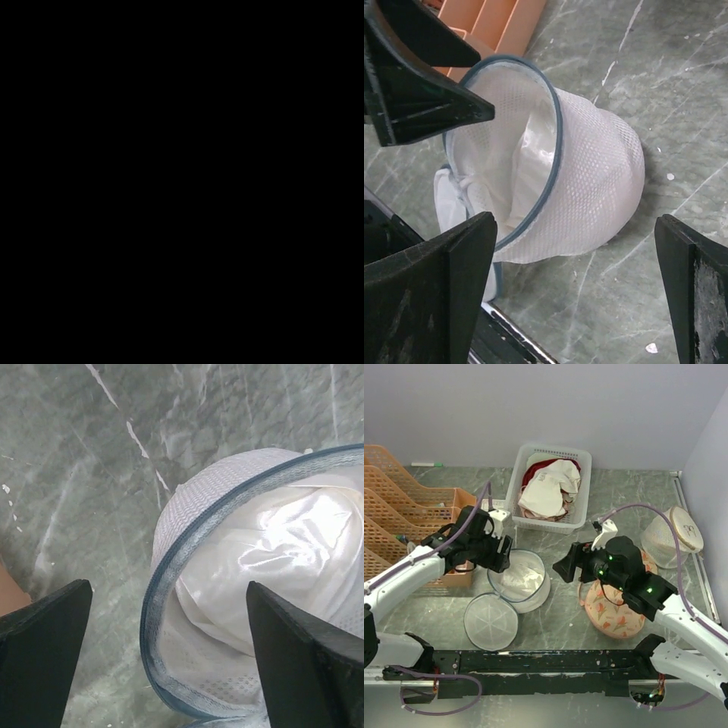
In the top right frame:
Compute the depth of the surface at (399, 126) in camera coordinates. Report lengths in centimeters.
=> about 24.9 centimetres
how far away is the bag at (578, 174) from the surface at (666, 94)
Report lengths in centimeters.
=> about 15.6 centimetres
The bag at (578, 174) and the surface at (508, 73): which of them is farther from the lens?
=> the surface at (508, 73)
depth of the surface at (600, 68)
Report lengths in centimeters.
=> about 37.2 centimetres
How far away from the viewer does the surface at (546, 72) sit in centimeters?
=> about 41.7 centimetres
Is the surface at (581, 212) or is the surface at (666, 94) the farther one from the camera?
=> the surface at (666, 94)
What's the spatial distance between the surface at (508, 73) and the surface at (581, 212) in centimeters?
=> about 13.5 centimetres
Estimate depth: the surface at (690, 43). Report lengths in centimeters.
=> about 31.5 centimetres
